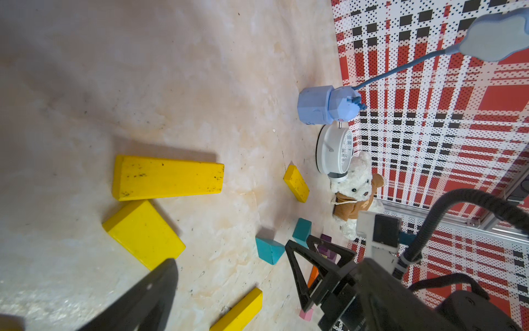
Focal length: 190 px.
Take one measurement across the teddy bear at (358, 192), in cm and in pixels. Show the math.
Physical span ≈ 19.9 cm
Opposite edges: (333, 217), (378, 174)
Span in pixels = sqrt((378 - 333)^2 + (217 - 174)^2) = 62 px
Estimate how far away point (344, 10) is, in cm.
44.4
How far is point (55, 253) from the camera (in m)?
0.117
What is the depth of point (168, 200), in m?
0.170
